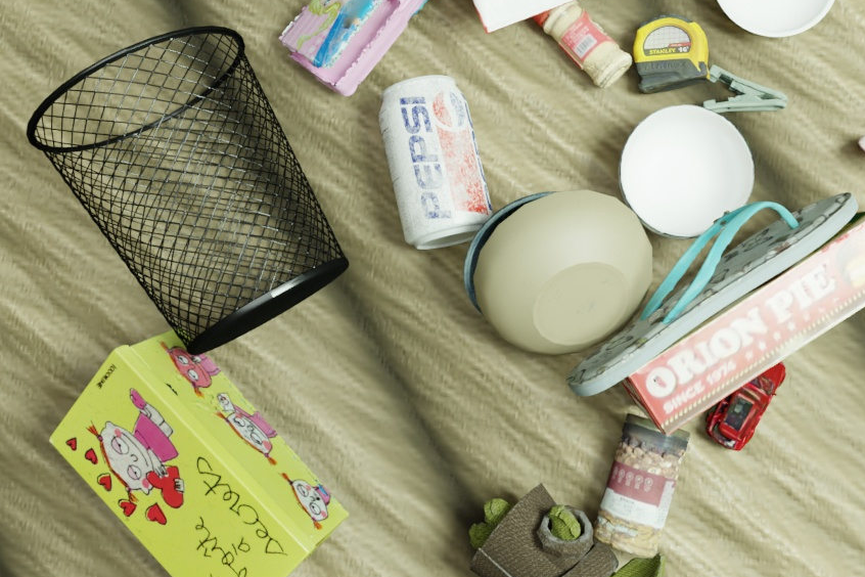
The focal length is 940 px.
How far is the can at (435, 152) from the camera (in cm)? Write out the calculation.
Edge pixels: (414, 77), (452, 246)
True span ≈ 14.9 cm
Span in pixels = √((452 − 414)² + (246 − 77)²) = 173 px
Distance = focal length × true span / span in pixels = 940 × 14.9 / 173 = 81.0 cm
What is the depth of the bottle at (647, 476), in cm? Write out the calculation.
Edge pixels: (654, 424), (618, 550)
True span ≈ 11.0 cm
Span in pixels = √((654 − 618)² + (550 − 424)²) = 131 px
Distance = focal length × true span / span in pixels = 940 × 11.0 / 131 = 78.9 cm
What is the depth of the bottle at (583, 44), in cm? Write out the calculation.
Edge pixels: (552, 9), (620, 78)
True span ≈ 8.6 cm
Span in pixels = √((620 − 552)² + (78 − 9)²) = 97 px
Distance = focal length × true span / span in pixels = 940 × 8.6 / 97 = 83.3 cm
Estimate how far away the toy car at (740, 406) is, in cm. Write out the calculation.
Edge pixels: (777, 363), (729, 449)
True span ≈ 8.4 cm
Span in pixels = √((777 − 729)² + (449 − 363)²) = 98 px
Distance = focal length × true span / span in pixels = 940 × 8.4 / 98 = 80.6 cm
